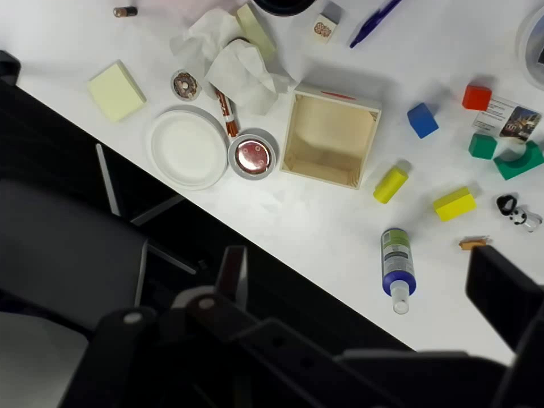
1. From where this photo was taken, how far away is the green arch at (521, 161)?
62.6 cm
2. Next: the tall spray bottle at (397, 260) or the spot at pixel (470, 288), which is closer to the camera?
the spot at pixel (470, 288)
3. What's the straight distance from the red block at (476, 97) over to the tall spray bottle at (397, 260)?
26.5 cm
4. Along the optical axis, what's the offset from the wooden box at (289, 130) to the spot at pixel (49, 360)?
44.6 cm
